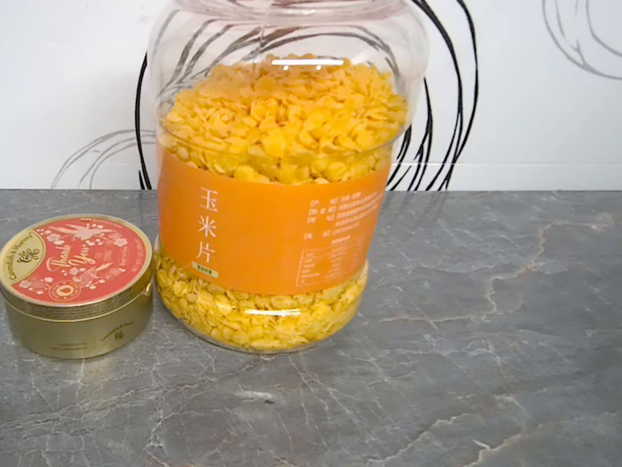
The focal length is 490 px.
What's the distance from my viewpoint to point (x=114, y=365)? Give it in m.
0.265 metres

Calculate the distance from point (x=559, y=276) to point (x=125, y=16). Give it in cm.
38.8 centimetres

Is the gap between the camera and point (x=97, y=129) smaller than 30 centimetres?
no

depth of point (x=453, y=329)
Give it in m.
0.349 metres

